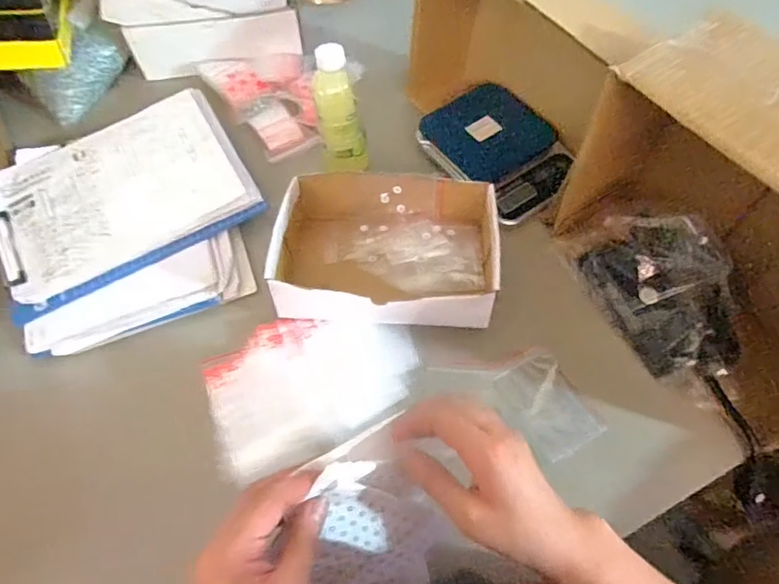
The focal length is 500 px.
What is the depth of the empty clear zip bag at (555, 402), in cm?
50.7
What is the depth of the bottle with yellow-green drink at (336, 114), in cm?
59.7
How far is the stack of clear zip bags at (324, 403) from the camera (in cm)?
51.6
